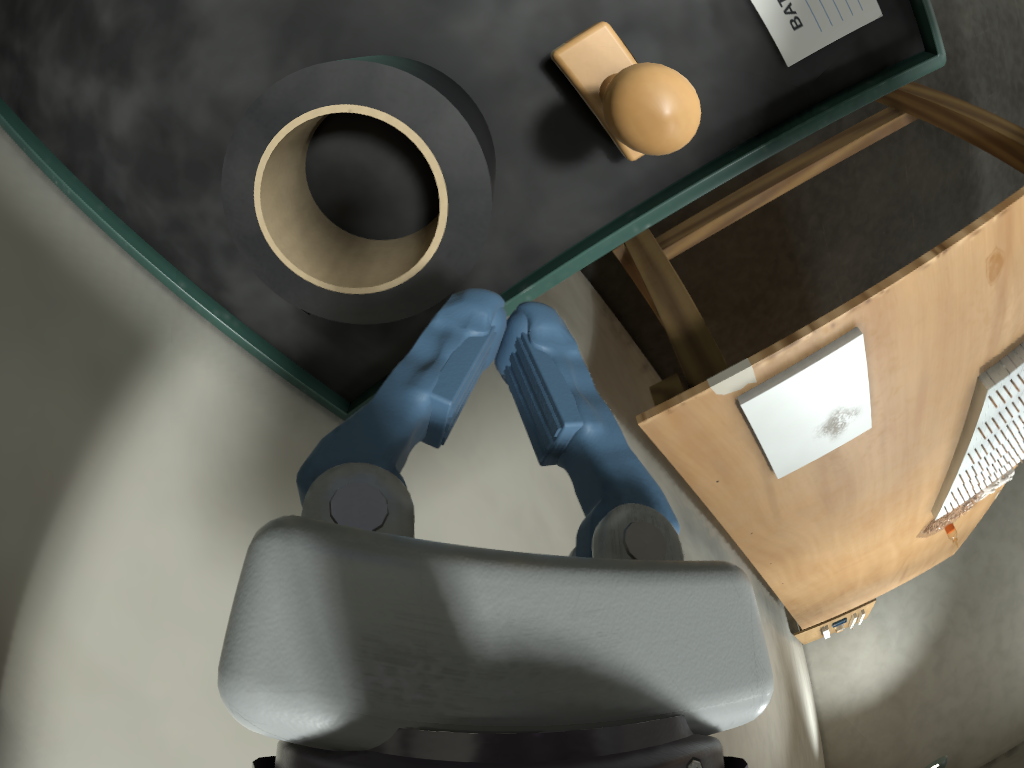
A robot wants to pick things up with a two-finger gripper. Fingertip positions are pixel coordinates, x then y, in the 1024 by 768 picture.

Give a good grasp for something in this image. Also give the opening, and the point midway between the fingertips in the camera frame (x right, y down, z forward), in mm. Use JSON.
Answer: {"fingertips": [[604, 162], [667, 40]], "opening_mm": 53, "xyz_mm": [43, -98, 125]}

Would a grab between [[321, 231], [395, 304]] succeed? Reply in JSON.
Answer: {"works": false, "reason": "finger_hits_object"}

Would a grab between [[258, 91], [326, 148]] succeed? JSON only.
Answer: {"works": true}

